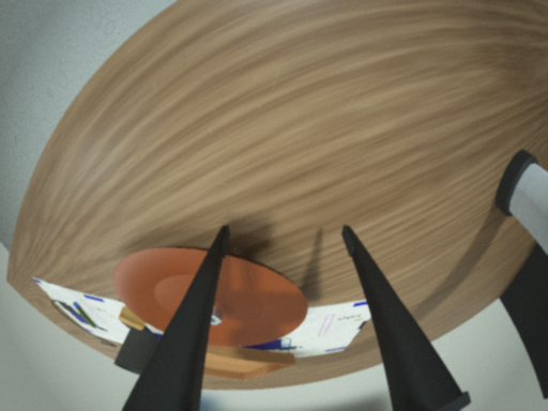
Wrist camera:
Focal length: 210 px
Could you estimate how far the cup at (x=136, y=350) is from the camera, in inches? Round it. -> approximately 10 in
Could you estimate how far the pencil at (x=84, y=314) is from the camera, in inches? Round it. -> approximately 10 in
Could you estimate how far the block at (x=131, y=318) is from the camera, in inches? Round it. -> approximately 9 in
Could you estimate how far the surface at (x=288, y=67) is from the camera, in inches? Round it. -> approximately 4 in
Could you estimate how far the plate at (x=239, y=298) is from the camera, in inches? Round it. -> approximately 8 in
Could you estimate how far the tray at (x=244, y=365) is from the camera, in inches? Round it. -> approximately 16 in
